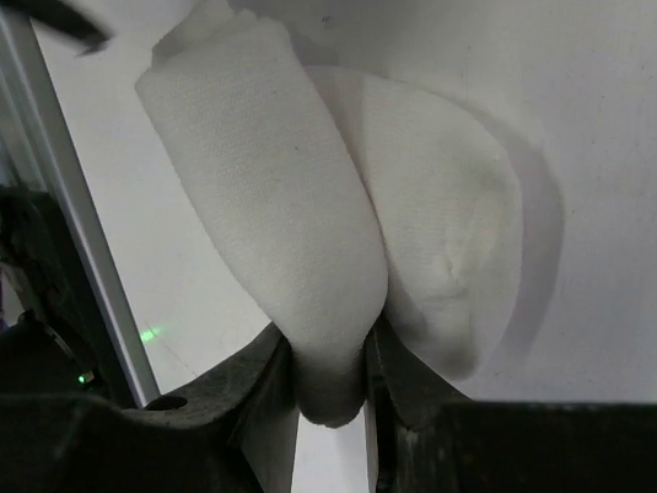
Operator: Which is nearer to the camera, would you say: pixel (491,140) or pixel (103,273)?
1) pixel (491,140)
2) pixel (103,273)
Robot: 1) pixel (491,140)
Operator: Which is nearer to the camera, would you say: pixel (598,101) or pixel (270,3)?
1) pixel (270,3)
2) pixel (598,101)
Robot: 2) pixel (598,101)
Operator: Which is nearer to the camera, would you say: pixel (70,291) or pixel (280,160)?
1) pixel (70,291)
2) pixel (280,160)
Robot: 2) pixel (280,160)
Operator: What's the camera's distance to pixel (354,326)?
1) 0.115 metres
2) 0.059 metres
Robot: 1) 0.115 metres
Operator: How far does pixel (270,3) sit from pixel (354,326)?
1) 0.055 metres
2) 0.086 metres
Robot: 2) 0.086 metres
